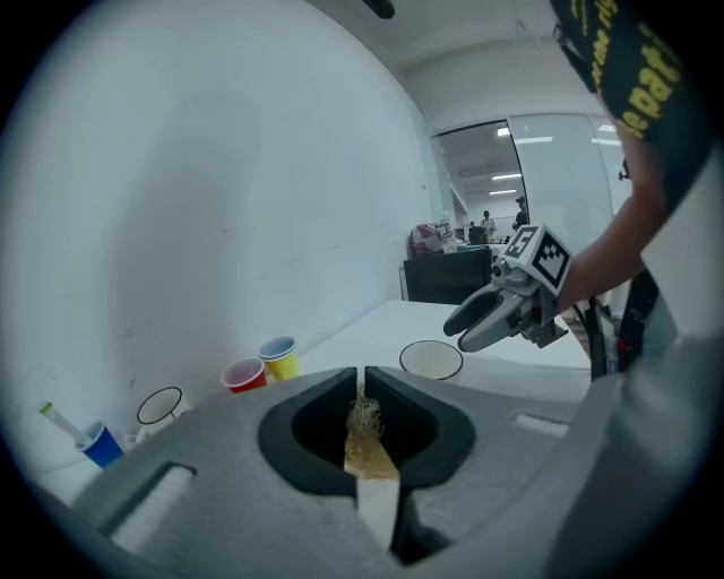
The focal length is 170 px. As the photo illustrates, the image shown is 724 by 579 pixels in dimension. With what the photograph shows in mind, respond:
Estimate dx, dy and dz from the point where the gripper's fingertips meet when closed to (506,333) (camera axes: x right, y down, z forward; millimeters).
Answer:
(161, 0, 51)

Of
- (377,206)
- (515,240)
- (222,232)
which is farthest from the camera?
(377,206)

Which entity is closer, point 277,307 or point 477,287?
point 277,307

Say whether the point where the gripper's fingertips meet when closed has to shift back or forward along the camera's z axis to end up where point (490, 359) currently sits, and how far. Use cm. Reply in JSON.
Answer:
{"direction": "forward", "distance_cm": 15.6}

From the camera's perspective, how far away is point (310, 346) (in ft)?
1.384

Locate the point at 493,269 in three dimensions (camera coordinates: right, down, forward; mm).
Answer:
(199, -27, 220)

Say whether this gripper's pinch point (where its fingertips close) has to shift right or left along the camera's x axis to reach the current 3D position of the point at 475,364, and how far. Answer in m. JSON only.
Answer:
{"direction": "right", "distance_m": 0.202}

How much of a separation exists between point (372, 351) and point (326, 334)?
0.494 feet

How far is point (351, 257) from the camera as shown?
0.542 meters

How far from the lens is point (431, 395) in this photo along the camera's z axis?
69 millimetres

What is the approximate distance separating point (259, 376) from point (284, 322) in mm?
155

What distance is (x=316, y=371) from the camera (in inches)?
13.26

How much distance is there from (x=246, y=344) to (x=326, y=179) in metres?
0.476

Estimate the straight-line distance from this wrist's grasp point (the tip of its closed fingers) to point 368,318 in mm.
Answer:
458

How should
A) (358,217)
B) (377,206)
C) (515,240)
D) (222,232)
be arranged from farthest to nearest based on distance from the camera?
(377,206)
(358,217)
(222,232)
(515,240)

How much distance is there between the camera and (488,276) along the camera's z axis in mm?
572

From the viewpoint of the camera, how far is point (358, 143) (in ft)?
1.800

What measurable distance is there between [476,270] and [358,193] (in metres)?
0.536

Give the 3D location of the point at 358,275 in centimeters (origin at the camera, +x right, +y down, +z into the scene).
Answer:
(-1.3, -4.1, 56.8)

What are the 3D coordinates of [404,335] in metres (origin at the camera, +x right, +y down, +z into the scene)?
(0.110, 0.123, 0.423)

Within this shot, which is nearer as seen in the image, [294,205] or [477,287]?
[294,205]

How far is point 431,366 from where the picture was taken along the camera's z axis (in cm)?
18.6

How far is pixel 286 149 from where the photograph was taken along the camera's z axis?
0.337 meters

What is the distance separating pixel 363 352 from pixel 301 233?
324 millimetres

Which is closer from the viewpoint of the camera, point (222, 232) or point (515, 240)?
point (515, 240)

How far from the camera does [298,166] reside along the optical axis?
370 millimetres

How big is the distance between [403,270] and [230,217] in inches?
27.79
